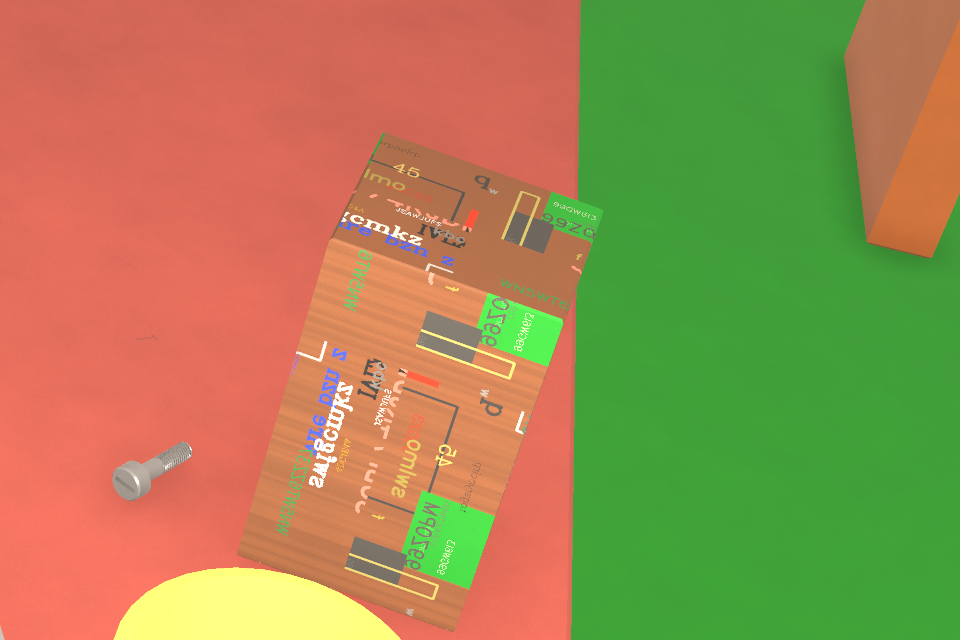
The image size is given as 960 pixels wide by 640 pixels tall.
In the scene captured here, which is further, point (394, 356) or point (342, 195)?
point (342, 195)

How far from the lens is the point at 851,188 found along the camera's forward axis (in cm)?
291.5

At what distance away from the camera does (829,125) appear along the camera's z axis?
9.841ft

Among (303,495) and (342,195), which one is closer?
(303,495)

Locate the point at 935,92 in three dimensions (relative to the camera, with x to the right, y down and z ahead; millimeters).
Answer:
(402, -201, 2745)

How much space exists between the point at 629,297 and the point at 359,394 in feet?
5.794

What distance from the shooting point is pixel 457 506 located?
0.923 metres

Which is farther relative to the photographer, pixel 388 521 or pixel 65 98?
pixel 65 98

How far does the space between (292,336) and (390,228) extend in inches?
6.39

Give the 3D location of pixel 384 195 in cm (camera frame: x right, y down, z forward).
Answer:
(-2.8, -3.6, 90.8)

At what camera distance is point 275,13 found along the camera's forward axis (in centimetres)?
121.7

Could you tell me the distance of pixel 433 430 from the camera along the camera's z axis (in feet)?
2.988

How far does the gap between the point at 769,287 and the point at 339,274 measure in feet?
6.149

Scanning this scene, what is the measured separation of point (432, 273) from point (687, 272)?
1.851m

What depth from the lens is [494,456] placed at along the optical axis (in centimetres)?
91.1

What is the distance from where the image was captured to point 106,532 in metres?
0.944

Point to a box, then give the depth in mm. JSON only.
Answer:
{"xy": [416, 379], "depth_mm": 902}

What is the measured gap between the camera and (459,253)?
2.934ft
